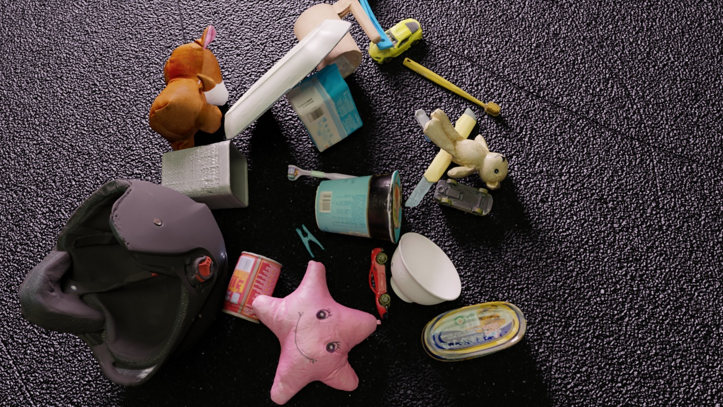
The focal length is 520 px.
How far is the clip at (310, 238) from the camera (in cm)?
82.5
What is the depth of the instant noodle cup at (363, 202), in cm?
79.6
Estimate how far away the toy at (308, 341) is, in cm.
75.1
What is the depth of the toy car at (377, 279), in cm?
77.9
